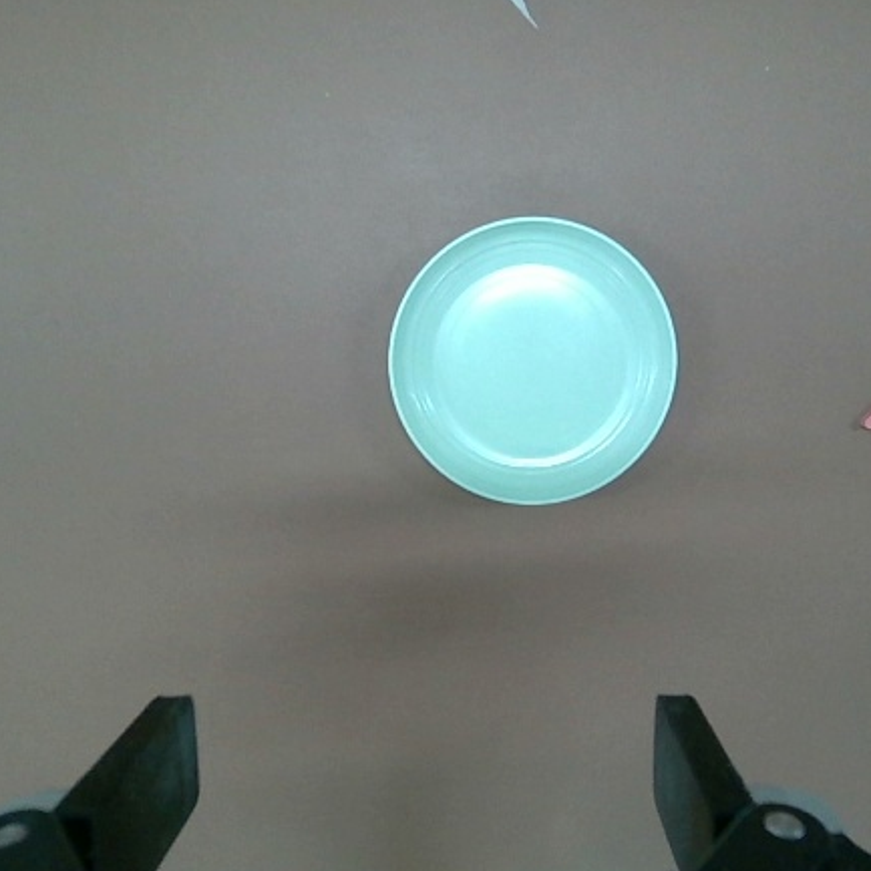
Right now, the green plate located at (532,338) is 40.7cm from the gripper tips.
